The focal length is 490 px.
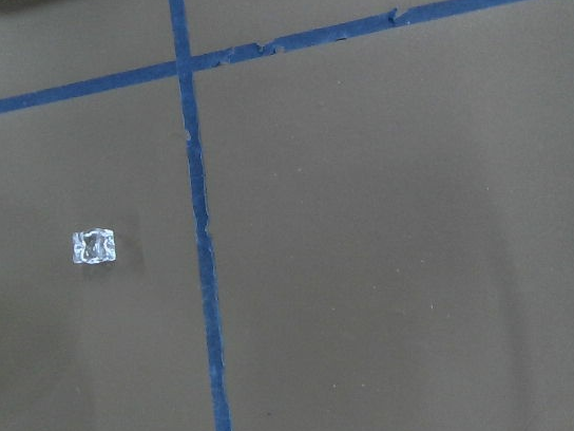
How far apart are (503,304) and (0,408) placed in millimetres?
312

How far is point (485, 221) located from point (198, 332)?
17.6 cm

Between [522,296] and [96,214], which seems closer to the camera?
[522,296]

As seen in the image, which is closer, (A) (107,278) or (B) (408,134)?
(B) (408,134)

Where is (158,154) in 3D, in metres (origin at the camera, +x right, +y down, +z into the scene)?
(-0.080, -0.038, 0.305)

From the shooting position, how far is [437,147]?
27.3 centimetres

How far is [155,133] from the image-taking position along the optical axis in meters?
0.306

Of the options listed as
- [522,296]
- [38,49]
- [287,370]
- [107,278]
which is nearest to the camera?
[522,296]

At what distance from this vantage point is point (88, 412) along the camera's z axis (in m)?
0.301

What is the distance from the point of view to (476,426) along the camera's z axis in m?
0.260

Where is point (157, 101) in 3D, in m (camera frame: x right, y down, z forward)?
(-0.082, -0.072, 0.307)

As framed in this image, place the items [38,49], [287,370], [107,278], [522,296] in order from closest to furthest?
[522,296] → [287,370] → [107,278] → [38,49]

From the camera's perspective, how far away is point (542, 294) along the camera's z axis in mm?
258

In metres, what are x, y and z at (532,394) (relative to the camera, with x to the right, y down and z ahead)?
(0.128, 0.093, 0.256)

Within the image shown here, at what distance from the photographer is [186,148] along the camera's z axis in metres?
0.302

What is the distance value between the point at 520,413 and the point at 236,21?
0.275 metres

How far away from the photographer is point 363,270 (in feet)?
0.907

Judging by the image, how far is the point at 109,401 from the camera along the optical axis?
299mm

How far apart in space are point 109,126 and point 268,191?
0.114 metres

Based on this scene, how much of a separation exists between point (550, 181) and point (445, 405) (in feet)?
0.434

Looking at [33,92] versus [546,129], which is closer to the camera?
[546,129]

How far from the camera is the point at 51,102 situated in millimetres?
322

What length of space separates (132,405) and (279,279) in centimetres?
11.8
